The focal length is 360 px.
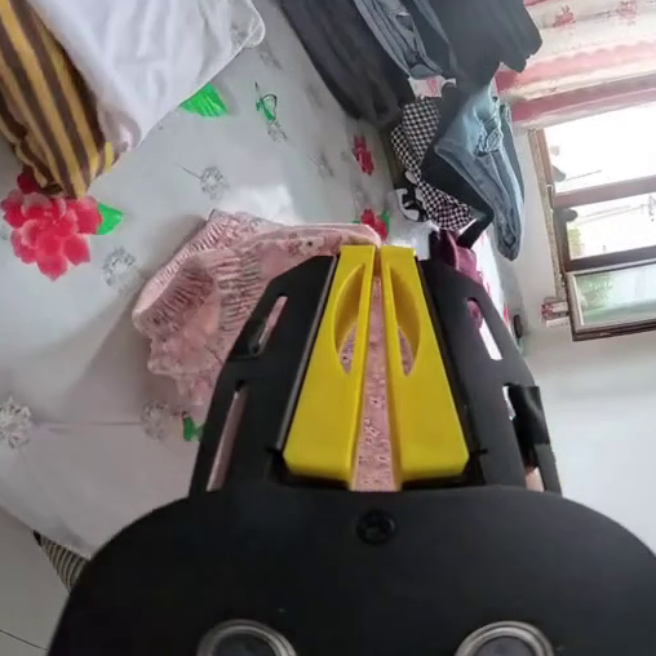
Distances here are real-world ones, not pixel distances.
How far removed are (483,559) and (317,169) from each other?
0.660 meters

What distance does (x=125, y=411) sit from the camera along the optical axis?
32.5cm

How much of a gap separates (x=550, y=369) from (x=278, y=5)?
3309mm

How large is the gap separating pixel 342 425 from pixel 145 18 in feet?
1.086

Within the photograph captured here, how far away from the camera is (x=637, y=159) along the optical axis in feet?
6.039

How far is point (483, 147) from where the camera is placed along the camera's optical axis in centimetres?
70.7

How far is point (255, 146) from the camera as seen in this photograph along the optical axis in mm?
486

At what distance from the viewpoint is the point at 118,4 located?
6.83 inches

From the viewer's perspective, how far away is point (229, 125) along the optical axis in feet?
1.454

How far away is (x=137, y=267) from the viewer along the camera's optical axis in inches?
13.63

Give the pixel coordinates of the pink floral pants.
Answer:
(205, 293)

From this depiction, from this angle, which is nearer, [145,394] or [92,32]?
[92,32]

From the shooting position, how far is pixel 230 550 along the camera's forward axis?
0.053m

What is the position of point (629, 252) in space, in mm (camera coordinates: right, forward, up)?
(2618, 2410, 533)

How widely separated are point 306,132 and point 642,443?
3070 millimetres

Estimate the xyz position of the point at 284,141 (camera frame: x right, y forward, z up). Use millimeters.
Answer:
(-79, 547, 303)

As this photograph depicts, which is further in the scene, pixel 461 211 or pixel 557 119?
pixel 557 119

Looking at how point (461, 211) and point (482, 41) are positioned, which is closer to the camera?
point (482, 41)
